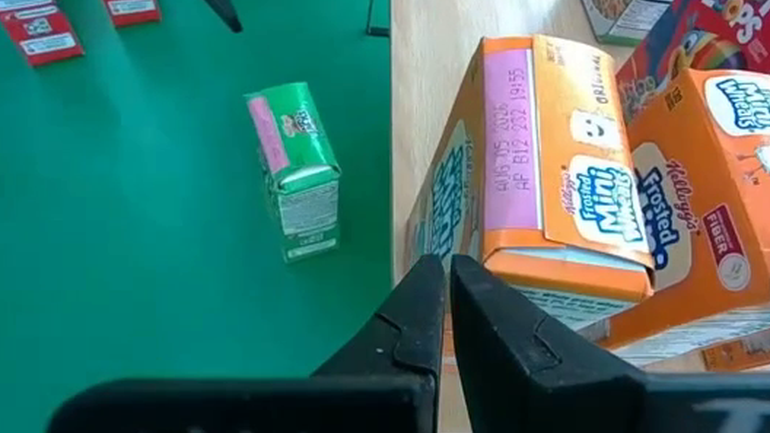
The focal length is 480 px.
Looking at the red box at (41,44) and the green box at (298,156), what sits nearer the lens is the green box.
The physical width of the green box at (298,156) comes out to 4 centimetres.
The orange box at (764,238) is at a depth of 11 centimetres.
